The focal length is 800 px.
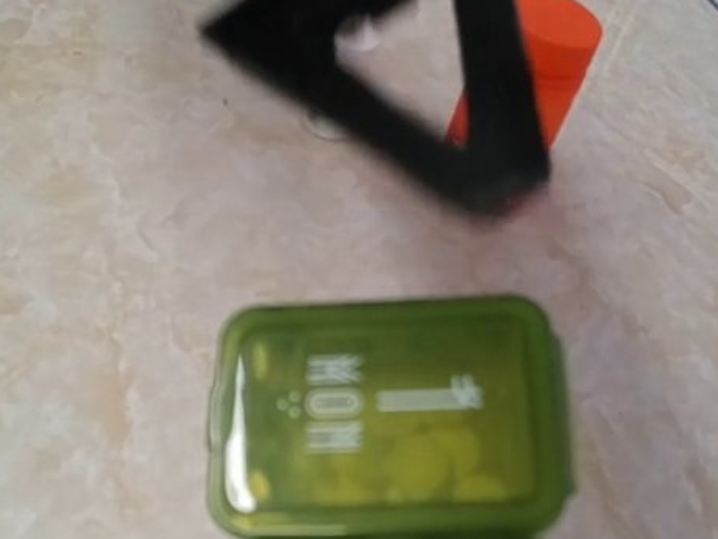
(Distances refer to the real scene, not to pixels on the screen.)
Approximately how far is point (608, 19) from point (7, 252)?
473 millimetres

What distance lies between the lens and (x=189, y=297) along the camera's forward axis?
1.118ft

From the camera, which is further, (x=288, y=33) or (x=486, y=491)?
(x=288, y=33)

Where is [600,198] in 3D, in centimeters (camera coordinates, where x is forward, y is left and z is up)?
(44.4, -13.7, 4.1)

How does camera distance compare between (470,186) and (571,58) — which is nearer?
(470,186)

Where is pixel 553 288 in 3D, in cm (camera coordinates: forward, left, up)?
(38.9, -9.6, -0.9)

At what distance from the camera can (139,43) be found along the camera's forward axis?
0.454 metres

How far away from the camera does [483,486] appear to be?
82 millimetres

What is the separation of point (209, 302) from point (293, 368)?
25.7cm

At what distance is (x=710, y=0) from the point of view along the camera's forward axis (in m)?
0.711

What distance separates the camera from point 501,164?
128 mm

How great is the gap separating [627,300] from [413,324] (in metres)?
0.330

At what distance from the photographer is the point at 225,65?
1.492ft

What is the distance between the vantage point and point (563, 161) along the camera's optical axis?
459mm

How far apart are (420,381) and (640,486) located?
0.273m

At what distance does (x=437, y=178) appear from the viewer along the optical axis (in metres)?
0.131

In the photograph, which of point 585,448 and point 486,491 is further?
point 585,448

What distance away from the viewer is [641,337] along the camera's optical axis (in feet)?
1.247

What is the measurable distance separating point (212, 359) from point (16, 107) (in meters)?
0.186

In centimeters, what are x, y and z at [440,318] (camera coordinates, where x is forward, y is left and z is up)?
(9.1, -0.9, -0.6)

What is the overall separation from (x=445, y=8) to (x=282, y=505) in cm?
51.4

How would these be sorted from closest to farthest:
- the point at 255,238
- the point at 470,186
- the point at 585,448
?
1. the point at 470,186
2. the point at 585,448
3. the point at 255,238

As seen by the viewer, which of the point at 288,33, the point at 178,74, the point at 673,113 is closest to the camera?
the point at 288,33
